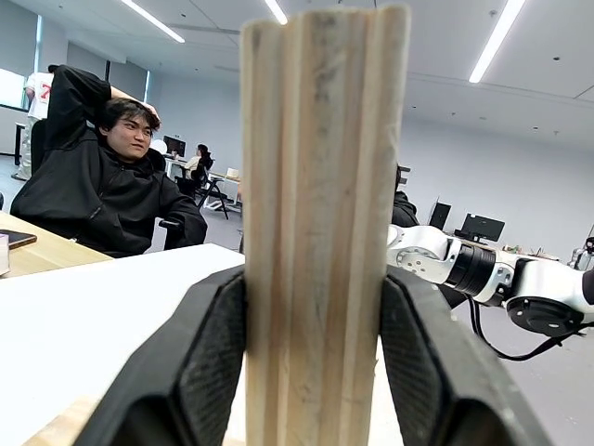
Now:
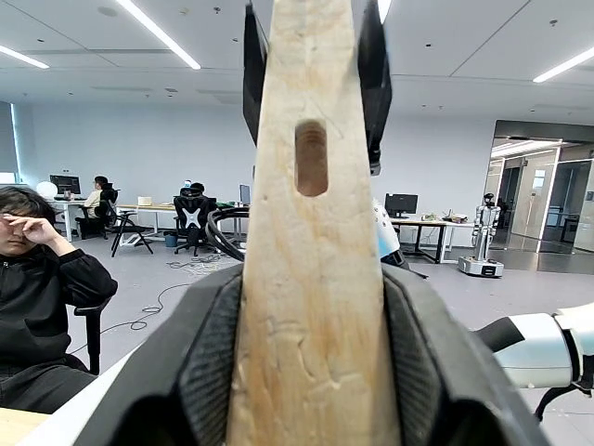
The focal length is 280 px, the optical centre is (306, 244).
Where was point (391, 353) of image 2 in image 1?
on the gripper
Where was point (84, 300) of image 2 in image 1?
[169, 215]
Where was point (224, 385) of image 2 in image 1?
on the gripper
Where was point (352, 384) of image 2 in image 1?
moved
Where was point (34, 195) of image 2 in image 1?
[154, 119]
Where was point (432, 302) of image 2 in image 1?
on the gripper
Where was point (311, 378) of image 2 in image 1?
moved
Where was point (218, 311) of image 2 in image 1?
on the gripper
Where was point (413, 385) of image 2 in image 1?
on the gripper
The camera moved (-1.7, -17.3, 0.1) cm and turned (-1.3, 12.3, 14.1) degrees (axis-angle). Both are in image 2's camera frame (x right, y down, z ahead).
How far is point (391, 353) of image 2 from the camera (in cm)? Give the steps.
In image 1: it moves with the camera, so can't triangulate
Depth by eye ≈ 7.3 cm
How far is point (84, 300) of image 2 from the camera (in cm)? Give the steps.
In image 1: (169, 215)
Lens distortion: small
Corrected for the turn = (169, 215) rotated by (1.3, -12.3, -14.1) degrees = (80, 251)
Parallax in y = 251 - 300 = -49 px
Pixels from centre = 251 - 244 = 7 px
Depth = (focal length × move down - pixels from centre × move ahead) / parallax = (280 × (-17.3) - 7 × 0.1) / (-49) = (-4844 - 0.7) / (-49) = -4844.7 / (-49) = 98.9 cm
